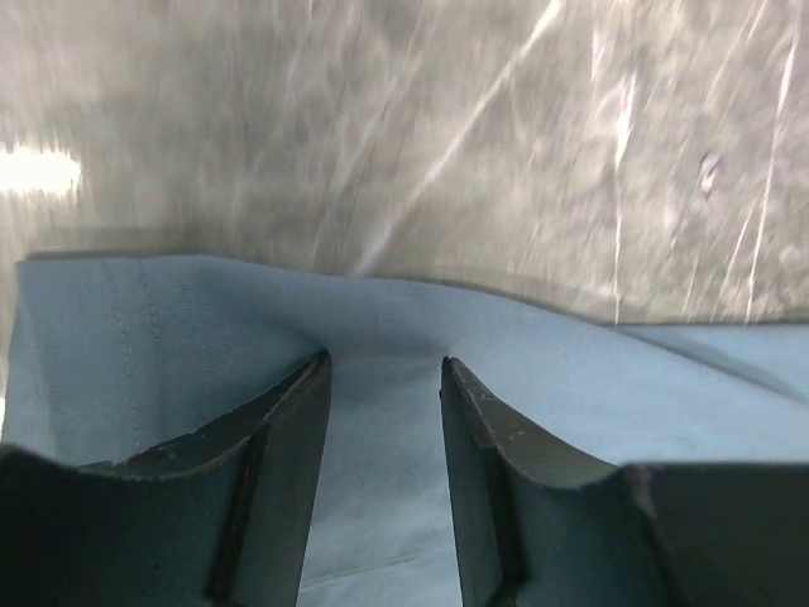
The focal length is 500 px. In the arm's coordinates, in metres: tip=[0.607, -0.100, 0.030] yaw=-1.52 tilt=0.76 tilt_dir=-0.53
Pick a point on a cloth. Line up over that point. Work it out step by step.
Cloth: at (135, 350)
Where the gripper would land: (367, 352)
Gap right in the image ≈ -0.066 m
Gap up in the image ≈ 0.011 m
Image right, in the arm's axes = (cos(yaw), sin(yaw)) = (cos(-1.52), sin(-1.52)) = (0.051, -0.999)
Image up, in the arm's axes = (-sin(yaw), cos(yaw)) = (0.999, 0.051)
Move = gap right × image right + gap up × image up = -0.066 × (0.051, -0.999) + 0.011 × (0.999, 0.051) = (0.008, 0.066) m
Target = tip + move = (0.607, -0.100) + (0.008, 0.066) = (0.615, -0.034) m
Length of the move = √(0.008² + 0.066²) = 0.066 m
Lined up already (within 0.02 m)? 0.066 ≥ 0.02, so no
